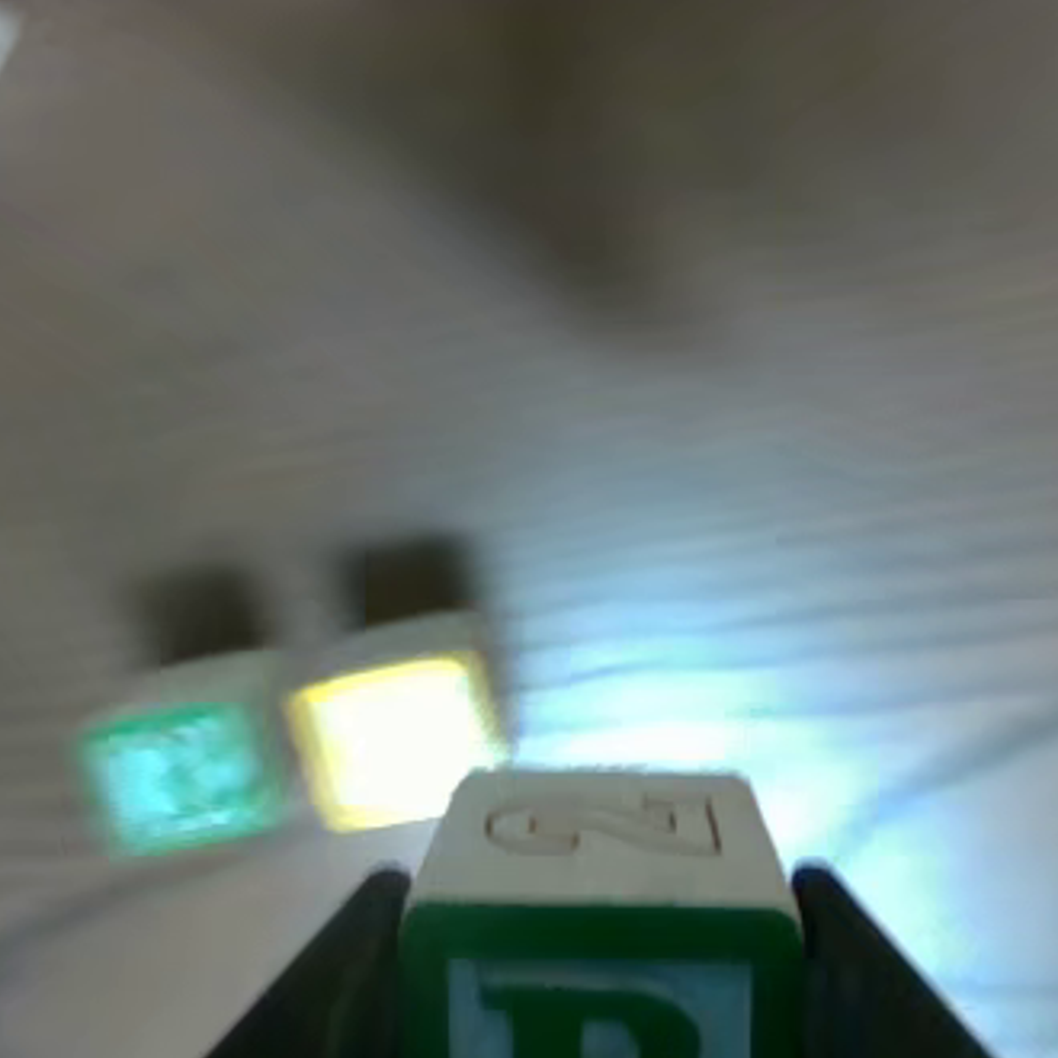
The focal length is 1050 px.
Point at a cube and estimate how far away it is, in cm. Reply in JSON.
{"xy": [604, 915], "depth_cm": 7.3}
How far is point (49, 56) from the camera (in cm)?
19.4
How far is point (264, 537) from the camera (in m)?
0.216
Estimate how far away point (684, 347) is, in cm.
20.2
